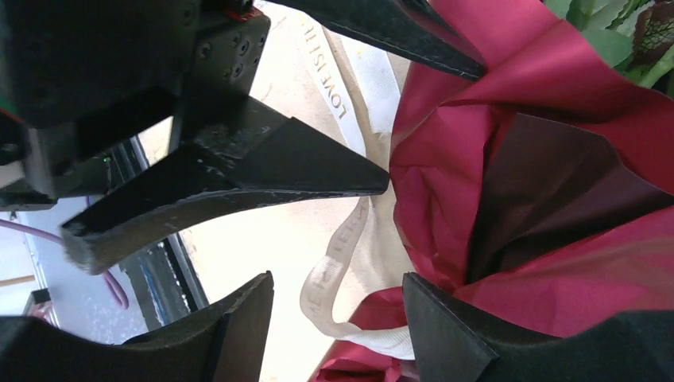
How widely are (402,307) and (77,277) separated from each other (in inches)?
25.98

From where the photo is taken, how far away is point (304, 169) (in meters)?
0.144

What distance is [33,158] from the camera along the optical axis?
88 millimetres

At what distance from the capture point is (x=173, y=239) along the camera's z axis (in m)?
0.408

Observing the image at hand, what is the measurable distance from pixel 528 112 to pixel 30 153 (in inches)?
5.85

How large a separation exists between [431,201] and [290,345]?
21.2cm

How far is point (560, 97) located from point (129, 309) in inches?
22.03

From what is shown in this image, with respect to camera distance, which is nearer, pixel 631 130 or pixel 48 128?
pixel 48 128

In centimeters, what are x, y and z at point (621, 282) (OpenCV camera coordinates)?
(8.9, 2.8, 10.9)

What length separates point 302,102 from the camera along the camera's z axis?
0.856 ft

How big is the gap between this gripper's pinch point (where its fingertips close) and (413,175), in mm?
56

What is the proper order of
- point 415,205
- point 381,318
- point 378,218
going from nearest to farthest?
point 415,205 < point 381,318 < point 378,218

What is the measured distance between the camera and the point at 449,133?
0.129 metres

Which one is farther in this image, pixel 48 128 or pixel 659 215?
pixel 659 215

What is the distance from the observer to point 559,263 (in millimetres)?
119

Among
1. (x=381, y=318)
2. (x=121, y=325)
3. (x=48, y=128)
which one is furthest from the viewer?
(x=121, y=325)

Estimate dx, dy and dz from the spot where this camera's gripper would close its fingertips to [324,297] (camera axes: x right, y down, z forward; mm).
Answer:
(-8, 24, 56)

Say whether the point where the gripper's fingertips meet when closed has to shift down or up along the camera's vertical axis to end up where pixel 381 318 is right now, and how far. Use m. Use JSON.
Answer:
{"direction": "down", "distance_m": 0.033}

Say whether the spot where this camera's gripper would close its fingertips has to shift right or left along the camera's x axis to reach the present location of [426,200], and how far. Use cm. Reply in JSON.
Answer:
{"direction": "right", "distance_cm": 3.9}

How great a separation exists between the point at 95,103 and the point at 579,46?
0.432 ft

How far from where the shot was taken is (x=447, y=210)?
0.473 ft

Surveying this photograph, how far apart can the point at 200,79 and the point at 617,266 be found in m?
0.153

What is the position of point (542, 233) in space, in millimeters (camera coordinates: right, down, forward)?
(73, 14, 125)

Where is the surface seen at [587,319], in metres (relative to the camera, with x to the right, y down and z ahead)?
(0.081, 0.041, 0.113)

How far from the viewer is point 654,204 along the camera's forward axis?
0.105 meters

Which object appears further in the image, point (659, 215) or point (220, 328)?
point (659, 215)

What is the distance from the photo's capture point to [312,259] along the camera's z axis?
0.894ft
